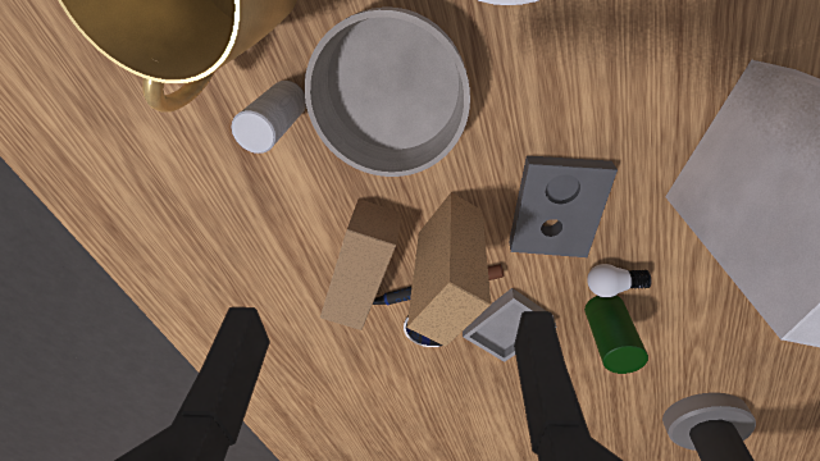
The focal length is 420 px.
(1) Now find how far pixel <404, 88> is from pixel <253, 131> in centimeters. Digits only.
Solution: 11.0
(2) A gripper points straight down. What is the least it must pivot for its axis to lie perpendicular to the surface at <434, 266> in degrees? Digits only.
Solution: 90
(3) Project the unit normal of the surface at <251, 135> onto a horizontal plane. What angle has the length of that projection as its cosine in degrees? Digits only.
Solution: 90
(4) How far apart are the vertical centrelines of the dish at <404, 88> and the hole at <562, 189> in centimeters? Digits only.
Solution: 15.2
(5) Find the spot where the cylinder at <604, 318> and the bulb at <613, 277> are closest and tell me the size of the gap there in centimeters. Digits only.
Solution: 1.6
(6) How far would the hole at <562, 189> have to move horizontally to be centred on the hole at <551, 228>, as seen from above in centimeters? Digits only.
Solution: 3.7
